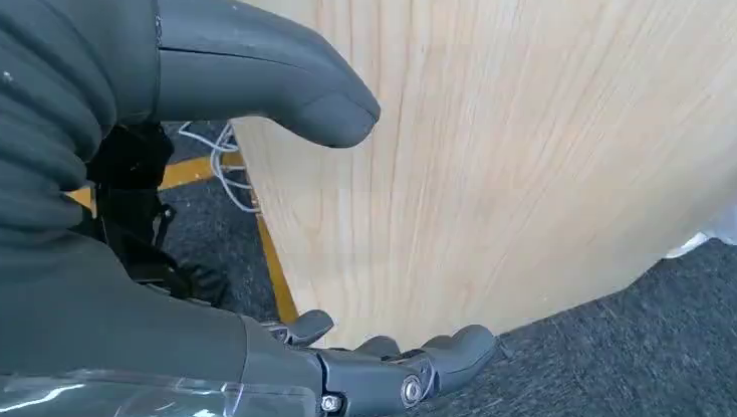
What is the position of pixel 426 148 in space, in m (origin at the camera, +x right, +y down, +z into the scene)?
(0.031, -0.032, 0.231)

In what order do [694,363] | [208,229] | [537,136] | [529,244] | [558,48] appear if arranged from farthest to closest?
1. [208,229]
2. [694,363]
3. [529,244]
4. [537,136]
5. [558,48]

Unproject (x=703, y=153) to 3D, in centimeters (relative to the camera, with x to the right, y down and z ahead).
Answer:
(26.6, -4.4, 33.6)

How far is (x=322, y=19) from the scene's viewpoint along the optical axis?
0.523ft

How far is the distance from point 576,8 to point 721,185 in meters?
0.334

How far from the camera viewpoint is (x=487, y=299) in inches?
17.99

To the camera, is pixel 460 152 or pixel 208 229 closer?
pixel 460 152

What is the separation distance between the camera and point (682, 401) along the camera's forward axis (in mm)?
527

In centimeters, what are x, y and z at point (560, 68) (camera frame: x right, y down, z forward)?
(9.5, -6.9, 21.3)

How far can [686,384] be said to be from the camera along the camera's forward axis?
0.537 metres

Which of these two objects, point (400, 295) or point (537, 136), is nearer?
point (537, 136)

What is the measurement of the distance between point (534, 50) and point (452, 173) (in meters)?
0.081

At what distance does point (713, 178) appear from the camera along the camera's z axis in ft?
1.253

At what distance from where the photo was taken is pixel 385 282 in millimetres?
347

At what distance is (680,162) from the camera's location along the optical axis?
33.6 cm

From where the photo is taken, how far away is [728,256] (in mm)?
635

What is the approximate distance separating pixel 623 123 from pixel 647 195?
138 mm

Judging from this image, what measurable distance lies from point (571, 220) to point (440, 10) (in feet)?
0.833

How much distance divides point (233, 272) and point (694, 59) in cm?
63.5

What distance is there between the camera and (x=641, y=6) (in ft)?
0.644

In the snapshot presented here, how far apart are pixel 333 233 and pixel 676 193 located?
322mm

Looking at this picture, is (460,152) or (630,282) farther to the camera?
(630,282)

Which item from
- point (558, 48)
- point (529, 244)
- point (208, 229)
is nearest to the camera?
point (558, 48)
